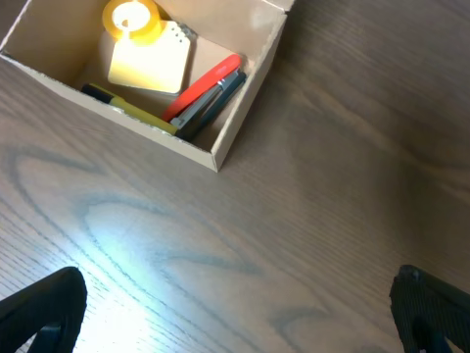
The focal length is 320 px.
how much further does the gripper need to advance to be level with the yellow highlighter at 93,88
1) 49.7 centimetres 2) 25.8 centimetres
2)

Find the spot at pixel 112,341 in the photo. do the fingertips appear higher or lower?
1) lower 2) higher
2)

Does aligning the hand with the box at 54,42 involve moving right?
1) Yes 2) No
2)

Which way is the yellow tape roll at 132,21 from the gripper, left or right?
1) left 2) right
1)

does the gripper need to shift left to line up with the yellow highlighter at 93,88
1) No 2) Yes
2)

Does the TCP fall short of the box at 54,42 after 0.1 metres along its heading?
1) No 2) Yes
2)

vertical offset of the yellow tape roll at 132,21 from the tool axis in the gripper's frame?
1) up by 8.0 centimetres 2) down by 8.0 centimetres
1)

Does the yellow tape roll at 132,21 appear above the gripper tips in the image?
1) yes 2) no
1)

